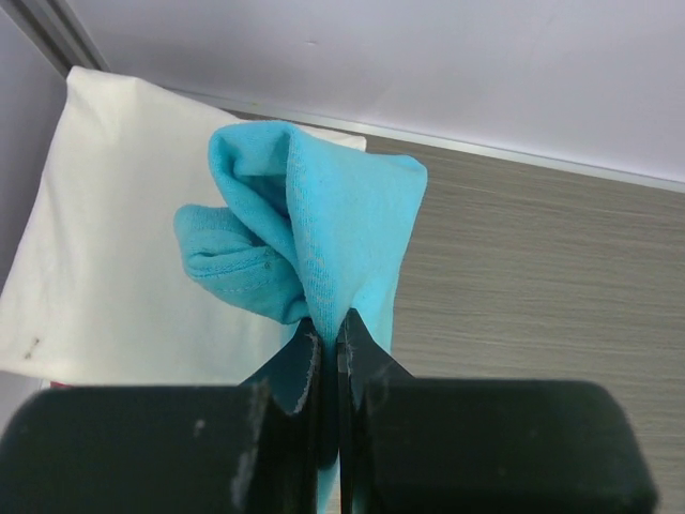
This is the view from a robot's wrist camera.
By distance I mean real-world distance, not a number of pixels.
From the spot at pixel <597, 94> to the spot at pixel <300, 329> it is 39 cm.
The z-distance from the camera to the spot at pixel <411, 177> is 22 cm.
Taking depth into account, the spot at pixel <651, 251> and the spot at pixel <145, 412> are 63 cm apart.
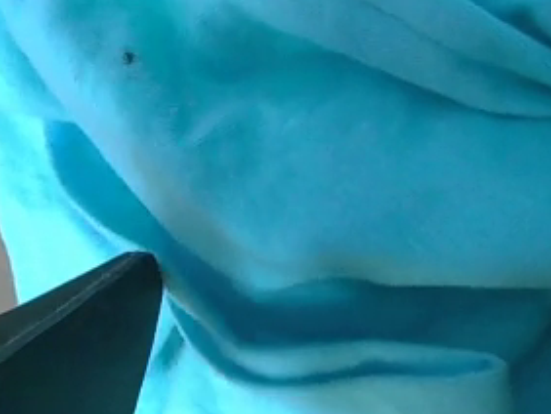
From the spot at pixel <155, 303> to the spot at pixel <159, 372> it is 3 cm.
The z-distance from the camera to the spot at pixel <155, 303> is 15 cm.
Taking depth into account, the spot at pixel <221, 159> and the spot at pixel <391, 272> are 3 cm apart.
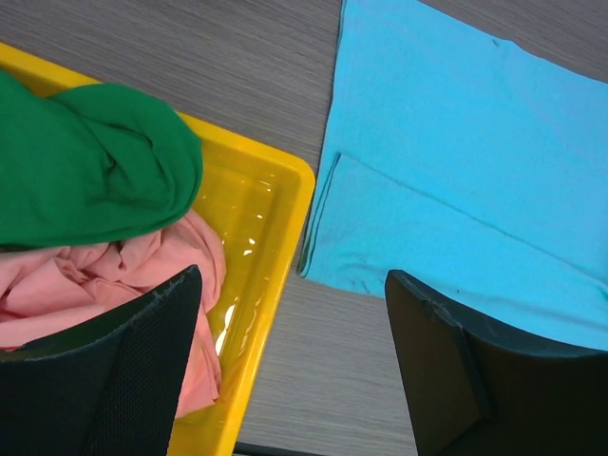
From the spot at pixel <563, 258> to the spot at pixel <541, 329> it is 9 cm.
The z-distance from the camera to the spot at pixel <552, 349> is 7 cm.
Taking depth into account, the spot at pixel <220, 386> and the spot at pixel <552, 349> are 27 cm apart.
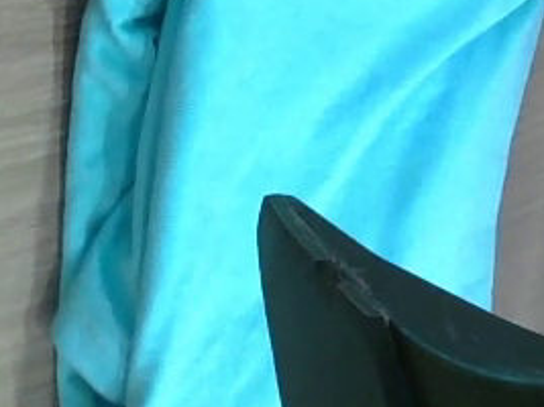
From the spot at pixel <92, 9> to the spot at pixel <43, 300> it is 10 cm.
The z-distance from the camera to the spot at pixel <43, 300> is 26 cm.
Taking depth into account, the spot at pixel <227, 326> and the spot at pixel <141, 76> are 10 cm apart.
